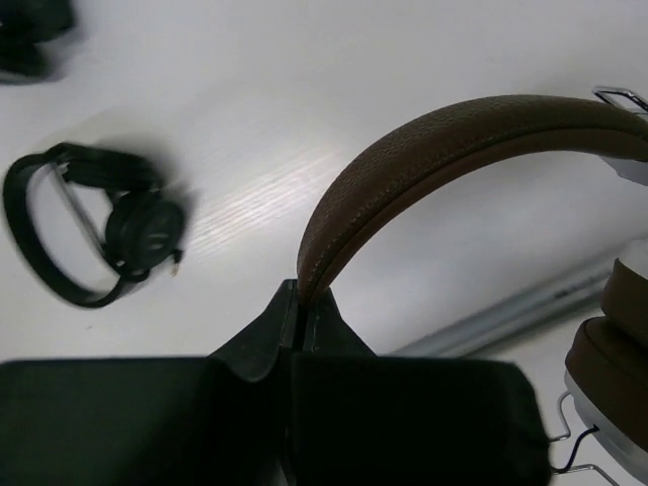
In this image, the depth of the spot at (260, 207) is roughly thirty-seven centimetres.
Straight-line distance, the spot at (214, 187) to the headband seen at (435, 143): thirty centimetres.
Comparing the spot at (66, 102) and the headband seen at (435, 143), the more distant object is the spot at (66, 102).
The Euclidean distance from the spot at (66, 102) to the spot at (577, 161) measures forty-six centimetres.
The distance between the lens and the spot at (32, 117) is thirty-seven centimetres.
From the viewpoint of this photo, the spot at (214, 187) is thirty-seven centimetres away.
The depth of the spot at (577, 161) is thirty-four centimetres.
